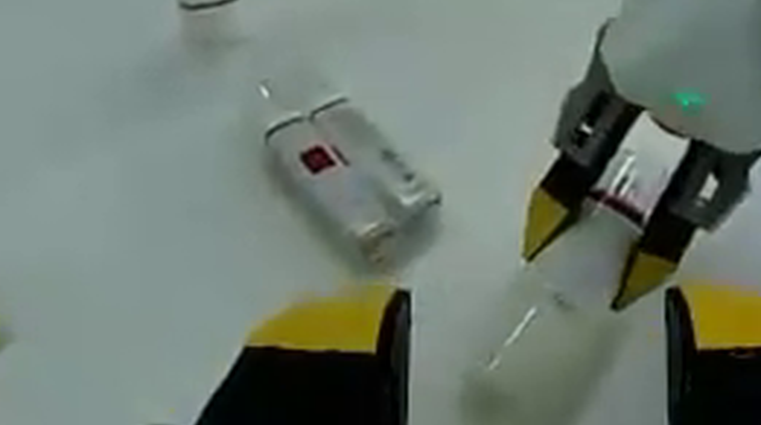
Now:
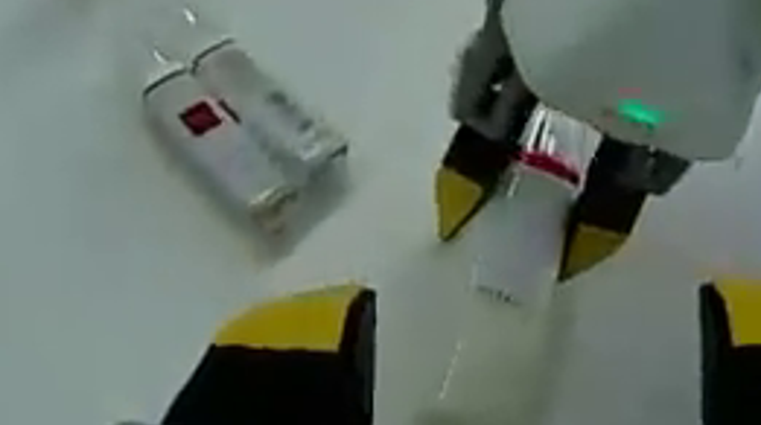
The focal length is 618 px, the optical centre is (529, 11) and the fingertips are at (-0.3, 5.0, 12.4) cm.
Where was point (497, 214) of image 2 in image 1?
[574, 239]
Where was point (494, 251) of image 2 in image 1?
[564, 269]
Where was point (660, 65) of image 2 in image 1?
[707, 72]
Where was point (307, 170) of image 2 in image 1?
[407, 213]
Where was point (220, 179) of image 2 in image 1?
[331, 213]
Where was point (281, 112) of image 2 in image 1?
[389, 165]
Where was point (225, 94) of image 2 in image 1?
[339, 142]
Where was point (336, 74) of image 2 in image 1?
[435, 137]
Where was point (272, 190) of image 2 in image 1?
[375, 224]
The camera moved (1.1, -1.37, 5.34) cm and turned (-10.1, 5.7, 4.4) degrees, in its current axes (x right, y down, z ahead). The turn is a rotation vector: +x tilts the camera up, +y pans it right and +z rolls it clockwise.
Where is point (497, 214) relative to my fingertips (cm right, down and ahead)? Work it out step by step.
In image 1: (574, 239)
Lens distortion: too large to triangulate
Depth ≈ 24.0 cm
Right of the camera ≈ -1.3 cm
Down from the camera ≈ 8.2 cm
Offset = (right, down, depth) - fingertips = (-1.3, 8.2, 24.0) - (-0.3, 5.0, 12.4) = (-1.0, 3.2, 11.6) cm
If I closed now, would that point be between the fingertips? no
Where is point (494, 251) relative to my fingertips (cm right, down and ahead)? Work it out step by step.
In image 1: (564, 269)
Lens distortion: too large to triangulate
Depth ≈ 22.5 cm
Right of the camera ≈ -1.4 cm
Down from the camera ≈ 9.2 cm
Offset = (right, down, depth) - fingertips = (-1.4, 9.2, 22.5) - (-0.3, 5.0, 12.4) = (-1.1, 4.2, 10.1) cm
If I closed now, would that point be between the fingertips? no
